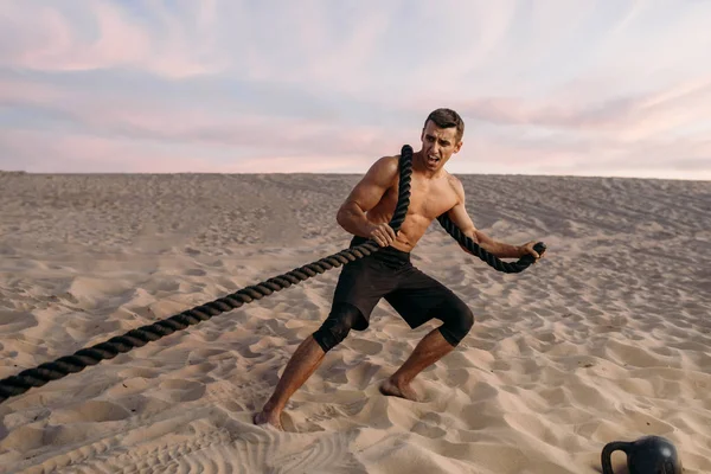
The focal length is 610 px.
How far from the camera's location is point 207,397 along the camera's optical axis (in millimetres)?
3496

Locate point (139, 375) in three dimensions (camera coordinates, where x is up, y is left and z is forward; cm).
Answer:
(-90, 141, 398)

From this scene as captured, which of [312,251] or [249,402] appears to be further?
[312,251]

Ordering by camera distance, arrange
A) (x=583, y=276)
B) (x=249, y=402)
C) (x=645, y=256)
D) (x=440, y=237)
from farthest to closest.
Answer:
(x=440, y=237) → (x=645, y=256) → (x=583, y=276) → (x=249, y=402)

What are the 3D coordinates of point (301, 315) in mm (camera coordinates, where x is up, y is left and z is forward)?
(-755, 517, 5840)

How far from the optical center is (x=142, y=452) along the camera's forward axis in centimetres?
277

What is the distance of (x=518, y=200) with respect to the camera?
58.4ft

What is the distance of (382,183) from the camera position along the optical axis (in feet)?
11.9

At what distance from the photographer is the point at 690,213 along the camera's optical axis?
1547 cm

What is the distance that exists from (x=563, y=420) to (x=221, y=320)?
3229 mm

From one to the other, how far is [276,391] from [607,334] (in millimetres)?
3519

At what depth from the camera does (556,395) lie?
12.6 feet

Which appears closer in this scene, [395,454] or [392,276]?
[395,454]

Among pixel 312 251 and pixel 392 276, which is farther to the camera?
pixel 312 251

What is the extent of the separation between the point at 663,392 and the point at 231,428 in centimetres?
290

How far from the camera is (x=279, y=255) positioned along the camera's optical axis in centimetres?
1018

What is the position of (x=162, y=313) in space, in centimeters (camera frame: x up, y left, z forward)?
(-70, 177, 562)

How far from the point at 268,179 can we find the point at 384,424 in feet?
67.6

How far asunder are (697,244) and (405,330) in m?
9.19

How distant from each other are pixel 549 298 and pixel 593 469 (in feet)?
15.0

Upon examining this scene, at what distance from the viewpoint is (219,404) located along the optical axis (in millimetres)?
3408

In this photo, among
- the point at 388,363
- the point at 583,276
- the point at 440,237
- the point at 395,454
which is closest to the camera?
the point at 395,454

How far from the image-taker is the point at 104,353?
234cm
